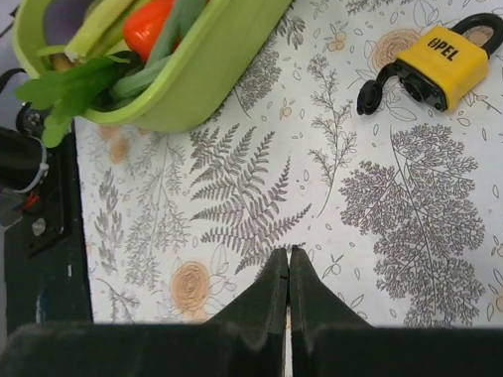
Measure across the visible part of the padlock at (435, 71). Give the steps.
True span: about 4.5 cm
Edge pixels: (412, 46), (460, 98)
Apparent span = sqrt((460 - 412)^2 + (98 - 46)^2) = 71 px
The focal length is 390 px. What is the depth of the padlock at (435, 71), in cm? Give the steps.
Distance from the camera = focal length * true span / apparent span = 390 * 4.5 / 71 = 24.7 cm
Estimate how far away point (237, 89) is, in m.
0.341
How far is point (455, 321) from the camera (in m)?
0.220
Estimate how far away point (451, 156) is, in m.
0.243
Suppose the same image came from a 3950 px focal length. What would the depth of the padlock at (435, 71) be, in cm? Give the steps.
Distance from the camera = focal length * true span / apparent span = 3950 * 4.5 / 71 = 250.4 cm
